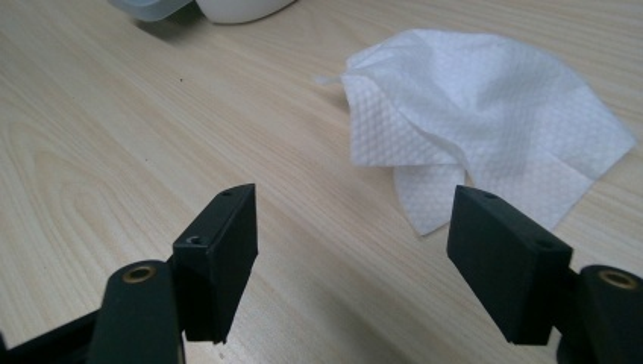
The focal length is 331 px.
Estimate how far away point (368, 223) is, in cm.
14.4
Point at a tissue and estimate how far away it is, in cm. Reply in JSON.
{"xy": [487, 114], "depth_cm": 13.9}
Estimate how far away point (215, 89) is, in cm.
20.2
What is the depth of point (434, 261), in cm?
13.2
